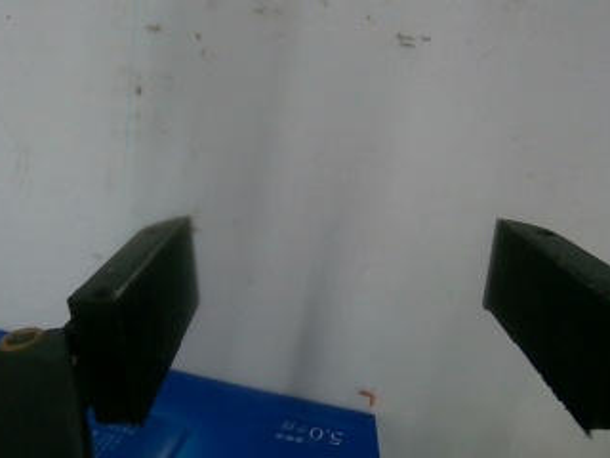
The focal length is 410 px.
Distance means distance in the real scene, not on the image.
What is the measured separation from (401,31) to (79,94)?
168 mm

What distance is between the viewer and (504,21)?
0.193m

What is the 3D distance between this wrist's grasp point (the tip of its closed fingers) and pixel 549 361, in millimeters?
54

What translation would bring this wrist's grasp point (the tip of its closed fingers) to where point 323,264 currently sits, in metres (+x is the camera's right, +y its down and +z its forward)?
(0.000, 0.012, 0.105)

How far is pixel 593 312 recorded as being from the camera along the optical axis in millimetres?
70

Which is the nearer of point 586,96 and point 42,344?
point 42,344

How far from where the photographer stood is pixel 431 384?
0.223 meters

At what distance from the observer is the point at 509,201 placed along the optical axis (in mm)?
205

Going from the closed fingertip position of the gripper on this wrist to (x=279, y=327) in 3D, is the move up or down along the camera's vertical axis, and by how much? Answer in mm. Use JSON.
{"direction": "down", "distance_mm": 47}

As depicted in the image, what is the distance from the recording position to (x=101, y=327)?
0.069 m

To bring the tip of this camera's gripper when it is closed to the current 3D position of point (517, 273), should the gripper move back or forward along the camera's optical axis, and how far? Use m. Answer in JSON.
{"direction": "back", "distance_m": 0.022}

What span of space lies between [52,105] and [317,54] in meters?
0.143

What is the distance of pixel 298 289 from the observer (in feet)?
0.725

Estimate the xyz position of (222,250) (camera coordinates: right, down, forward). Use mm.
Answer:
(-45, 12, 221)

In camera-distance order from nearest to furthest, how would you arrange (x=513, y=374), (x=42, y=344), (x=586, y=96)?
(x=42, y=344), (x=586, y=96), (x=513, y=374)

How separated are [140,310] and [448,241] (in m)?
0.170

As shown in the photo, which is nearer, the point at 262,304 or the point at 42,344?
the point at 42,344

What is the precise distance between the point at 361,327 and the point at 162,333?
0.495 feet

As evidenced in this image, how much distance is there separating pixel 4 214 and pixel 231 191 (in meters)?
0.132

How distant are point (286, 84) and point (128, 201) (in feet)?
0.343

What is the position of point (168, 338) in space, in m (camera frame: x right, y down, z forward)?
(-0.030, 0.024, 0.089)

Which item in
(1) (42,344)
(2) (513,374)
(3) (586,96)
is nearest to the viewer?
(1) (42,344)

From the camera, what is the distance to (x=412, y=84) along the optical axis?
0.658 ft

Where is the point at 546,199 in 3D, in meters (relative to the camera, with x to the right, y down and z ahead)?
(0.119, -0.015, 0.204)

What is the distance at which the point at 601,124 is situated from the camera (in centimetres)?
19.7

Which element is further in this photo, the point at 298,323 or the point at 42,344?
the point at 298,323

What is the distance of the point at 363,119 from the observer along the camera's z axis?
0.205 meters
